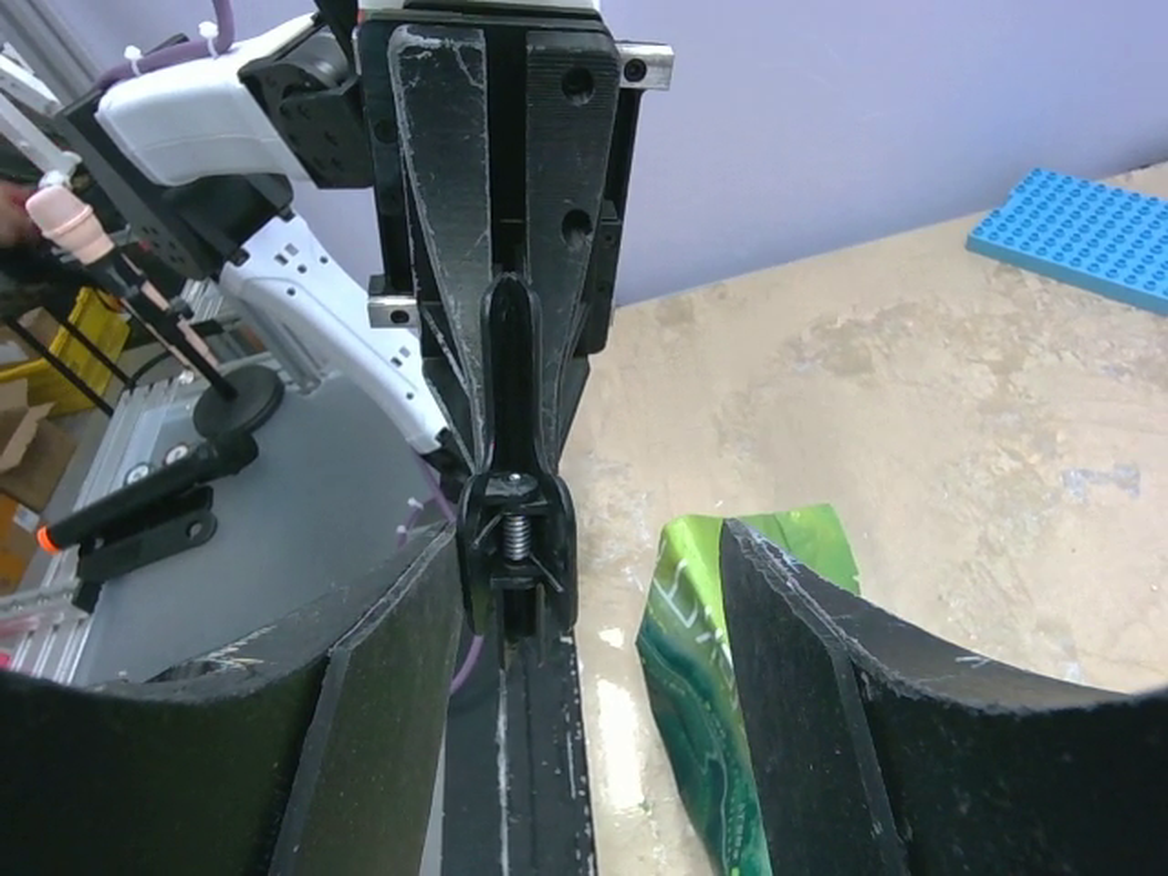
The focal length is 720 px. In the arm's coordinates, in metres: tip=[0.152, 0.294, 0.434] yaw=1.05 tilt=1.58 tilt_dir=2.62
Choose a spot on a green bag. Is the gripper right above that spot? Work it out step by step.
Green bag: pixel (683, 646)
Spot straight below the gripper: (736, 839)
Error right in the image: about -0.015 m
Error up in the image: about 0.089 m
Image right, in the arm's axes = (cos(yaw), sin(yaw)) = (cos(1.05), sin(1.05)) = (0.498, 0.867)
Image up, in the arm's axes = (-sin(yaw), cos(yaw)) = (-0.867, 0.498)
Move = error right * image right + error up * image up = -0.015 * (0.498, 0.867) + 0.089 * (-0.867, 0.498) = (-0.085, 0.031) m
Target = tip + move = (0.152, 0.294) + (-0.085, 0.031) = (0.067, 0.325) m
Distance to move = sqrt((-0.085)^2 + 0.031^2) = 0.090 m
Lined up (within 0.02 m)? 0.090 >= 0.02, so no
